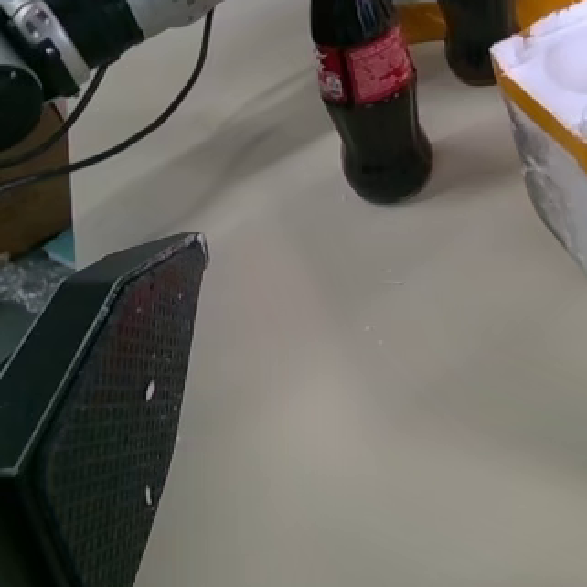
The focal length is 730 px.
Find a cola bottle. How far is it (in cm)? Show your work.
Pixel: (364, 57)
Edges: (316, 55), (403, 38)
Size in the image = sqrt((403 - 316)^2 + (55 - 38)^2) = 89 px
Physical size: about 4.7 cm
Distance from the camera = focal length * physical size / size in the image = 730 * 4.7 / 89 = 38.6 cm
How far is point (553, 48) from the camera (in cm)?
34.9
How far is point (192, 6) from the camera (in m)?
0.441
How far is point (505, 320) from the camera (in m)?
0.349
